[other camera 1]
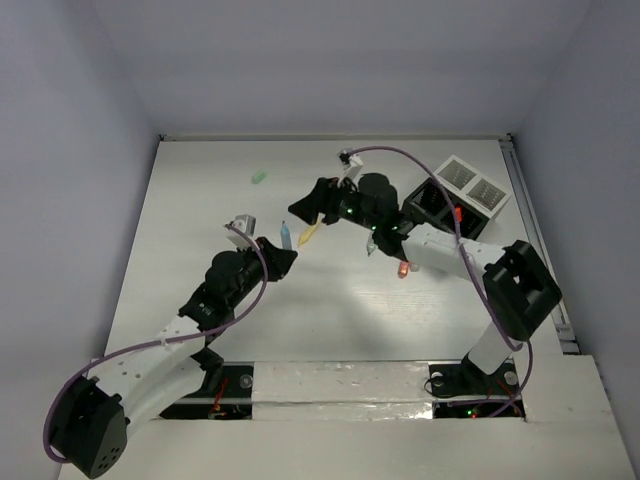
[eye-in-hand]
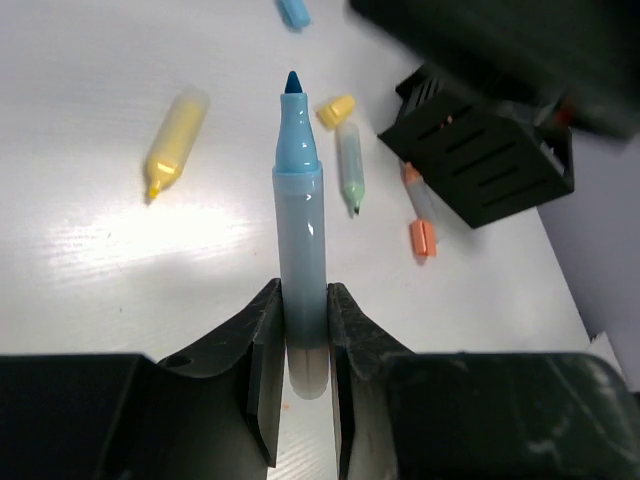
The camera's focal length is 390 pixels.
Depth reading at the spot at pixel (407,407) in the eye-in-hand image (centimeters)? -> About 3.2 cm.
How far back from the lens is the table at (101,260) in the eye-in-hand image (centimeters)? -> About 23.8 cm.
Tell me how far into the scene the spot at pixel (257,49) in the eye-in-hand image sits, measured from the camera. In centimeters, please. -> About 37.7 cm.
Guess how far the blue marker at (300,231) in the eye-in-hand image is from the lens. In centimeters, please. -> About 11.0 cm.
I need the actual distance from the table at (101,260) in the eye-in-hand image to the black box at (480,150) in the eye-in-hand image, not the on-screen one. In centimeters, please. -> About 37.5 cm.
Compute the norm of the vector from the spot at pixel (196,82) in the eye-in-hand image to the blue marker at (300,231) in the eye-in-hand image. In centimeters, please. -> About 26.6 cm.
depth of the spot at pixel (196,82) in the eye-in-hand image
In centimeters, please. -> About 32.1 cm.
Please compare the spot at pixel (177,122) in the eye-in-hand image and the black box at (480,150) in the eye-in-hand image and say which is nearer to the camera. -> The spot at pixel (177,122) in the eye-in-hand image.
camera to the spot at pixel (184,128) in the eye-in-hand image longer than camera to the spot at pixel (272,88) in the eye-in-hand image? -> No.
